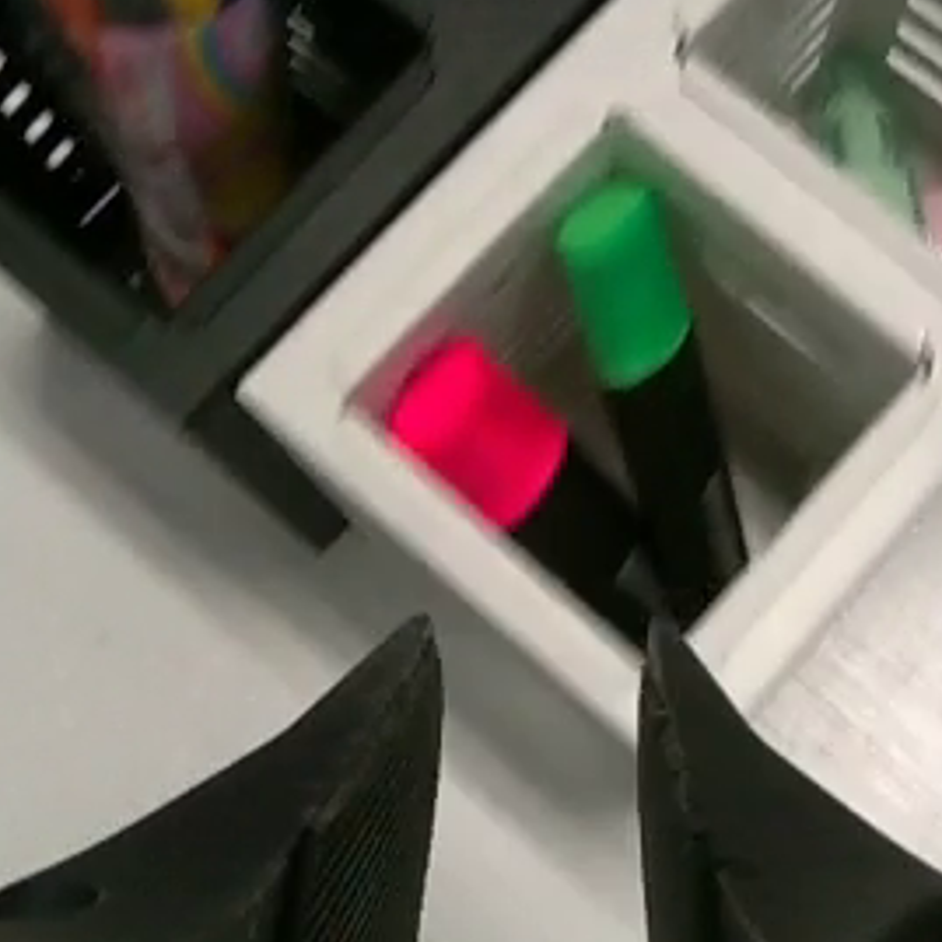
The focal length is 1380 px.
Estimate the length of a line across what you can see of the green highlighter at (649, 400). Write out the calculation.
Physical span ≈ 2.2 cm
Edges: (607, 412), (708, 386)
Span in pixels = sqrt((708 - 607)^2 + (412 - 386)^2) = 104 px
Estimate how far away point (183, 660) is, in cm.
36.3
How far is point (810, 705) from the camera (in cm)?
36.0
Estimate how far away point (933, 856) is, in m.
0.35
